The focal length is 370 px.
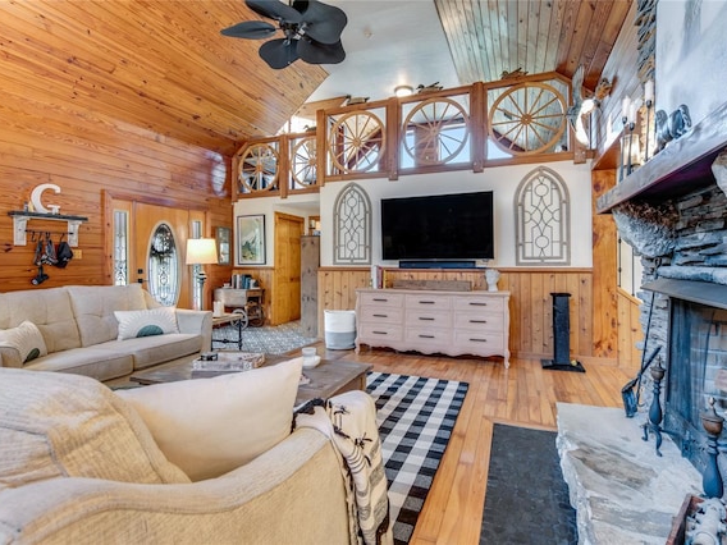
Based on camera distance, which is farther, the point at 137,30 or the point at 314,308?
the point at 314,308

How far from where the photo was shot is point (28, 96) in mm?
3799

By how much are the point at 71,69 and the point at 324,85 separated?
3.27m

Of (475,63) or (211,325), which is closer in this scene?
(211,325)

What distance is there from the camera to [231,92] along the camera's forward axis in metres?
5.10

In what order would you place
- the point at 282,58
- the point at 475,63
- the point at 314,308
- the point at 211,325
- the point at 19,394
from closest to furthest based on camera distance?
the point at 19,394 < the point at 282,58 < the point at 211,325 < the point at 475,63 < the point at 314,308

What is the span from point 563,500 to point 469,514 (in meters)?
0.46

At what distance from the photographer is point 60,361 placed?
2608 millimetres

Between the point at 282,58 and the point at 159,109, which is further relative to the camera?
the point at 159,109

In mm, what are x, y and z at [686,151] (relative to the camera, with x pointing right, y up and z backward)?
(1009, 377, -1114)

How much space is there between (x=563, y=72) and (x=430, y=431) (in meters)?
3.99

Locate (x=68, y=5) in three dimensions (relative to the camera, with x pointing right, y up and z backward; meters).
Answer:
(-2.62, 2.37, -3.36)

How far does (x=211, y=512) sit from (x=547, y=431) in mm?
2321

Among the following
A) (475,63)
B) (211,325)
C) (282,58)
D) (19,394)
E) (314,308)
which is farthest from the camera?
(314,308)

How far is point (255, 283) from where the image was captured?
6.38 metres

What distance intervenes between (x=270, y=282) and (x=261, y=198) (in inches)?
56.0

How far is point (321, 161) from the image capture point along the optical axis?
204 inches

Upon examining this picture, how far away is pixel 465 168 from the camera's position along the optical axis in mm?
4412

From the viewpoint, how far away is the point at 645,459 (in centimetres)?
154

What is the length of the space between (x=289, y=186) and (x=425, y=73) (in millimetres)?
2677

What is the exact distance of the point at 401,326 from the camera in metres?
4.26

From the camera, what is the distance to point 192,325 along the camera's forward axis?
359 centimetres

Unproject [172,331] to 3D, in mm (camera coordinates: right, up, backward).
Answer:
(-1783, -558, -3485)
